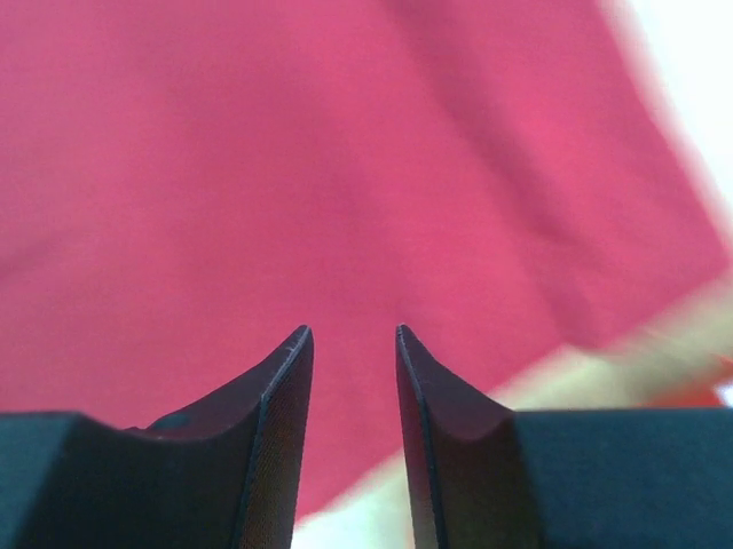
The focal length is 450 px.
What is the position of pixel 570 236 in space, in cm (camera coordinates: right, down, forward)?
(10.6, -2.2, 23.7)

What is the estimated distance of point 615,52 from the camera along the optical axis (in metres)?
0.220

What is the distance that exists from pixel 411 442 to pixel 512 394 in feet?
0.528

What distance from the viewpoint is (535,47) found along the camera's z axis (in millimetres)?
216

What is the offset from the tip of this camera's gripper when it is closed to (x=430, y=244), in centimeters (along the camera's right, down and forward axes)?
(3.7, -3.6, 8.2)

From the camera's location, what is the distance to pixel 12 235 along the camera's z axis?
0.214 m

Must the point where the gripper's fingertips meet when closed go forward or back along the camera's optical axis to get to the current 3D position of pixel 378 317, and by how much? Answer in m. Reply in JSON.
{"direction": "forward", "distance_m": 0.088}

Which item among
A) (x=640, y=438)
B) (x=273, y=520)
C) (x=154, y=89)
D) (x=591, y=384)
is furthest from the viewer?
(x=591, y=384)

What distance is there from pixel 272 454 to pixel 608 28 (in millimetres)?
244

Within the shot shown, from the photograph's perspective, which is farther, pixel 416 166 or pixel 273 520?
pixel 416 166

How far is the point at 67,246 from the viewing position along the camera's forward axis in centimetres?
21.7

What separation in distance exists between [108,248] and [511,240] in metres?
0.203

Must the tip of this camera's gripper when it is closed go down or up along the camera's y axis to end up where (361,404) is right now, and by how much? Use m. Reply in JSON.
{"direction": "down", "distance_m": 0.050}

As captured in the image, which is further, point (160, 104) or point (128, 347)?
point (128, 347)

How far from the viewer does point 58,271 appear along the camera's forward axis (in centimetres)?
21.9

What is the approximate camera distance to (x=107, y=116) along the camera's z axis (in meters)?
0.207

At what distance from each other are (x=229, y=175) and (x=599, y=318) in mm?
210

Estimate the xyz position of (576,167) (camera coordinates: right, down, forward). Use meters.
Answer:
(0.106, -0.056, 0.230)

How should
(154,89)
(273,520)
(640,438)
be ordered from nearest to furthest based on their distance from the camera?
(640,438) < (273,520) < (154,89)

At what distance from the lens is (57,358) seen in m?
0.227

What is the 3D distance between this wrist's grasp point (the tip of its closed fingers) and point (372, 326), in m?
0.089

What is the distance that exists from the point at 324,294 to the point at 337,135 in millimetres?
79

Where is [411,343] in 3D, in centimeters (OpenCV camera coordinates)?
(1.2, 1.9, 12.7)

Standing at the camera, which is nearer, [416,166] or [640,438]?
[640,438]

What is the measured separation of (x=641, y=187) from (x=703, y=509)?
9.69 inches

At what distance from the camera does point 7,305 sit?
8.66 inches

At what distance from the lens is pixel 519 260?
9.33 inches
